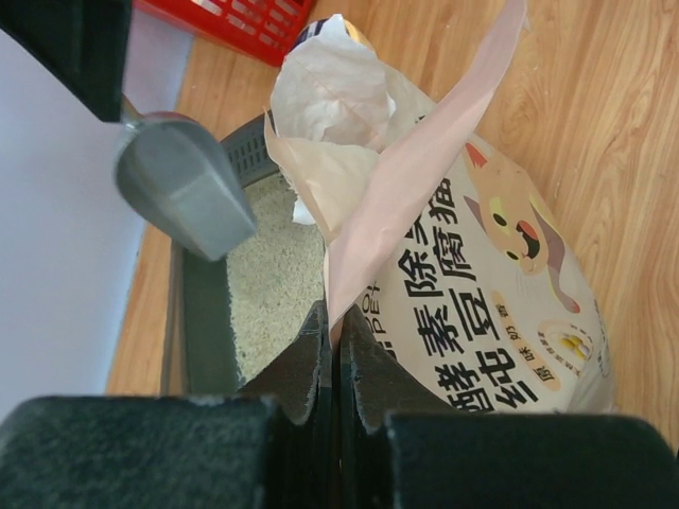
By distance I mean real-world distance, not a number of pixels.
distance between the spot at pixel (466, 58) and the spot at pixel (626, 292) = 0.254 m
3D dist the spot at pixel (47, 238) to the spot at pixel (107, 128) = 0.183 m
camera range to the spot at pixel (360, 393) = 0.079 m
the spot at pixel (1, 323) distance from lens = 0.627 m
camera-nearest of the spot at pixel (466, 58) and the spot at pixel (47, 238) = the spot at pixel (466, 58)
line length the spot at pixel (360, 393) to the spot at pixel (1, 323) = 0.726 m
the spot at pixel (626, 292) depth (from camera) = 0.331 m
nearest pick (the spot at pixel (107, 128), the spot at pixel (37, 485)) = the spot at pixel (37, 485)
